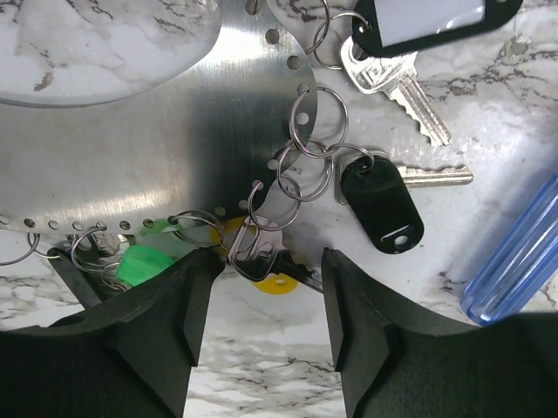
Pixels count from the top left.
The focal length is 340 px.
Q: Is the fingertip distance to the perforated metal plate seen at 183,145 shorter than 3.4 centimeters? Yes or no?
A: no
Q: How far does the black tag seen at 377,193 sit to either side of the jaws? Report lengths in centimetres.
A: right by 4.3
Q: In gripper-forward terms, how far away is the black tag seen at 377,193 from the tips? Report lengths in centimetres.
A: 0.9
